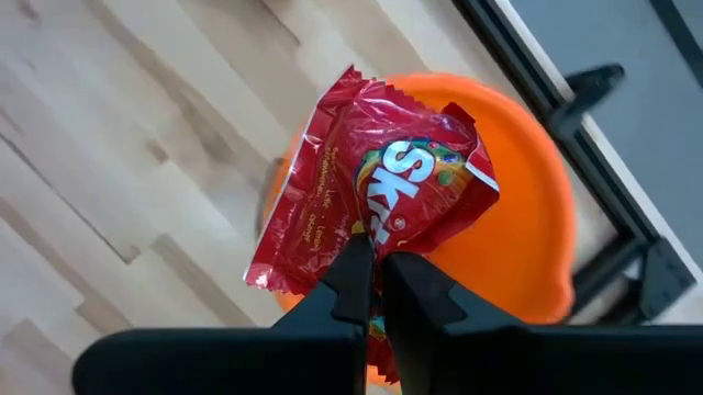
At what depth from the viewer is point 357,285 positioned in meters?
0.074

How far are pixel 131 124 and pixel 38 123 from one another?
7.0 cm

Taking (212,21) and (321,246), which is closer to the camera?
(321,246)

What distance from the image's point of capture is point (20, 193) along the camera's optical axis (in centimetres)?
28.5

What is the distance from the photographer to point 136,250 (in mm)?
298

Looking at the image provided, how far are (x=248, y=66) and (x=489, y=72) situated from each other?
0.209m

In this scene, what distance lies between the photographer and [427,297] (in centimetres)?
7.0

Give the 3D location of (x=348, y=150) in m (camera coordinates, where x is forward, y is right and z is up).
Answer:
(0.112, 0.000, 0.014)

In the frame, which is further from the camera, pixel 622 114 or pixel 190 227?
pixel 622 114

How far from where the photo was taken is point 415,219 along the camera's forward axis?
10.1cm

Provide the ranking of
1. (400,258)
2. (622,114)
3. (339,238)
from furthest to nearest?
(622,114), (339,238), (400,258)

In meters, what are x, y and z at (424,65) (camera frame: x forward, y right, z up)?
(0.312, 0.065, 0.113)

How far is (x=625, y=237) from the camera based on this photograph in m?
0.333

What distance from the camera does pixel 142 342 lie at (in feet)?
0.111

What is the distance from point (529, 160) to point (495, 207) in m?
0.048

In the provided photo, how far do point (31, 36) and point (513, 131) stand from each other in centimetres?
35.9

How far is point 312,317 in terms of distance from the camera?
0.202 feet

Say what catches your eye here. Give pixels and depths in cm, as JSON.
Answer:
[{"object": "red candy packet", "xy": [374, 203], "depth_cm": 10.2}]
